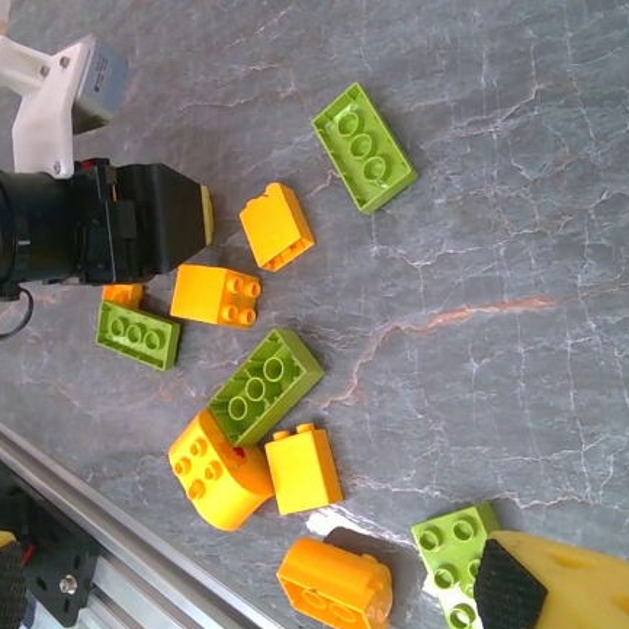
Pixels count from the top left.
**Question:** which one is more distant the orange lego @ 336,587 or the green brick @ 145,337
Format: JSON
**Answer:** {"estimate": "green brick"}

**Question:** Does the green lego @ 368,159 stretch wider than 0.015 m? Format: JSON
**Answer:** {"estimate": true}

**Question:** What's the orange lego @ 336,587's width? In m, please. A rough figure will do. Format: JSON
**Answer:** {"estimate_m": 0.05}

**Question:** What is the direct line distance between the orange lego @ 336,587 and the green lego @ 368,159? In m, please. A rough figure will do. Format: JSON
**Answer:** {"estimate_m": 0.21}

